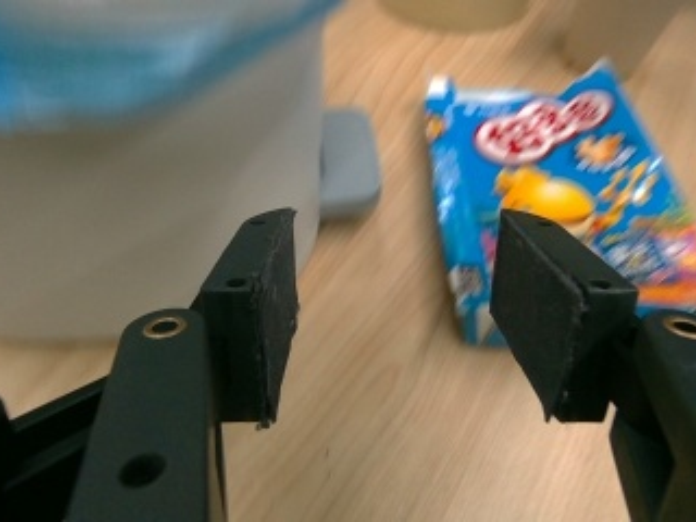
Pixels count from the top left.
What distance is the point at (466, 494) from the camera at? approx. 17.0 cm
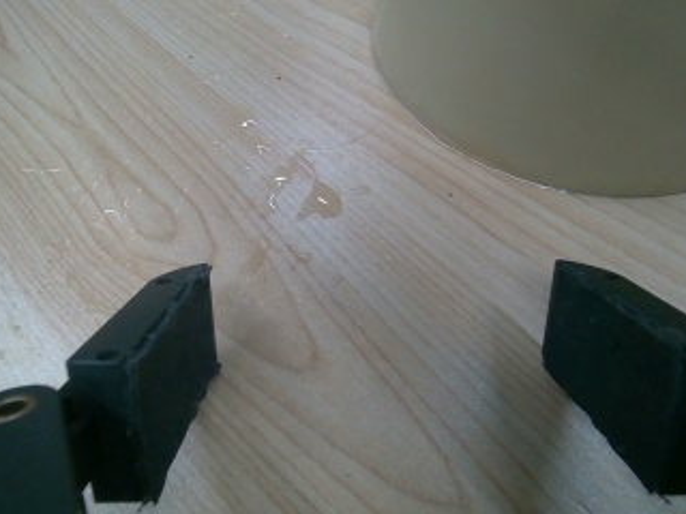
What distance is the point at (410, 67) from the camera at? approx. 13.2 cm
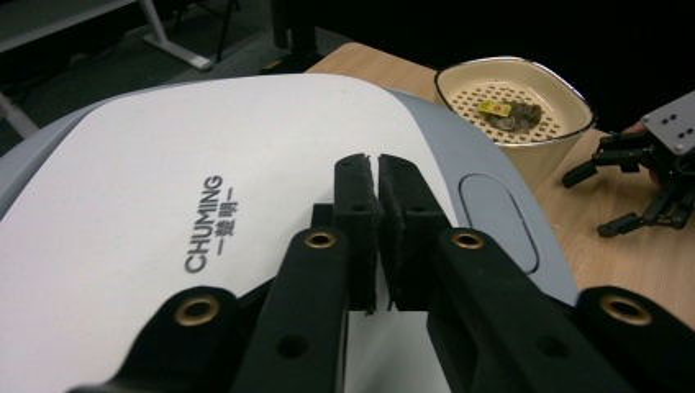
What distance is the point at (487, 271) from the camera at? approx. 6.6 cm
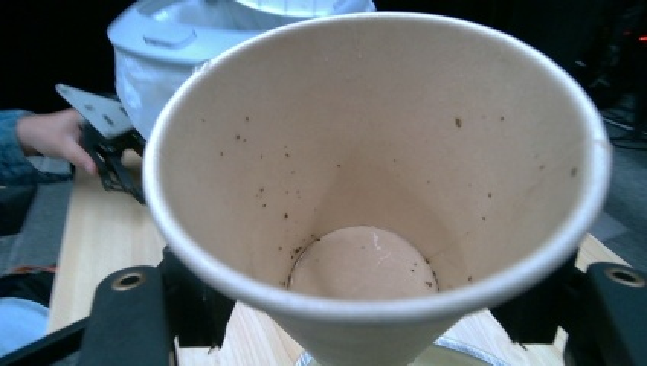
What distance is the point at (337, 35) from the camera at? approx. 9.1 cm
